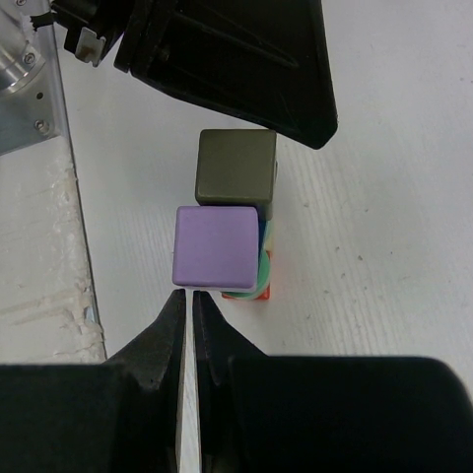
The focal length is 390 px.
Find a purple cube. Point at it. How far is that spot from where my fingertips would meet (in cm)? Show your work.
Where the fingertips would meet: at (191, 289), depth ≈ 14.9 cm
Purple cube: at (217, 238), depth ≈ 13.9 cm
Forward = object depth − fingertip depth = 13.9 − 14.9 = -1.0 cm
Right of the fingertips ≈ 0.9 cm
Down from the fingertips ≈ -1.9 cm
Total distance = √(forward² + right² + down²) = √((-1.0)² + 0.9² + (-1.9)²) = 2.3 cm
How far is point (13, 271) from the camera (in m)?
0.295
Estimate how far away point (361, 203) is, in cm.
26.3
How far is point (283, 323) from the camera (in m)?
0.257
